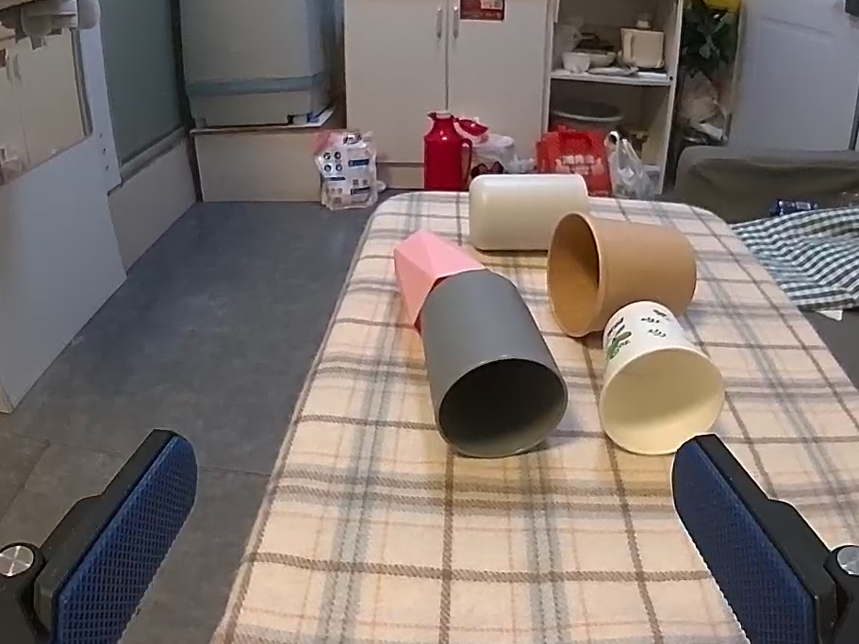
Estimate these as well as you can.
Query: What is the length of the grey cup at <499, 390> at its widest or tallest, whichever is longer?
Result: 0.114 meters
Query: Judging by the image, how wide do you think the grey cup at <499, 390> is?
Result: 0.066 meters
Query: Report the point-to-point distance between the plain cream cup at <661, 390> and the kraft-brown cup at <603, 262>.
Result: 0.104 meters
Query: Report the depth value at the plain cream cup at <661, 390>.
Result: 0.303 meters
